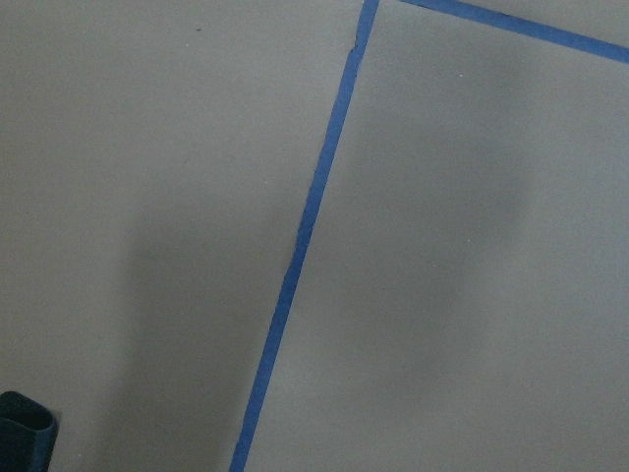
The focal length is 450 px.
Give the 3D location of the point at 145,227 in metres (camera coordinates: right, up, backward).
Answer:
(-0.120, 0.005, -0.321)

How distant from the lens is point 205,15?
1.042 ft

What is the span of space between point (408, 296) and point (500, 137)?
127mm

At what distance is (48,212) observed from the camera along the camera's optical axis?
0.32 m

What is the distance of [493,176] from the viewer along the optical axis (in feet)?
1.03

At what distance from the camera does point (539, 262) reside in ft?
1.03

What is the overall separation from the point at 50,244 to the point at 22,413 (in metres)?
0.12

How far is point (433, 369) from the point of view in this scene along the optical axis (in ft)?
1.04

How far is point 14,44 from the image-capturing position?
0.32 metres

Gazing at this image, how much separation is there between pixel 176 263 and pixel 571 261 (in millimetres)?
275

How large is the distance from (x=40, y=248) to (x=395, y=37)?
0.29 metres

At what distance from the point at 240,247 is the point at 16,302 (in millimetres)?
166

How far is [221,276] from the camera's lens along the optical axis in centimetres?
32.0

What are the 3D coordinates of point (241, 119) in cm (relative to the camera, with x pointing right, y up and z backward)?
(-5.2, 8.1, -31.8)

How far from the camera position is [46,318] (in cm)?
32.4

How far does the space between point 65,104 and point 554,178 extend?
1.136 feet

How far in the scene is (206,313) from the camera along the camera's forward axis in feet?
1.05

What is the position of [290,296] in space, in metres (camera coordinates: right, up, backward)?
(-0.018, -0.044, -0.320)
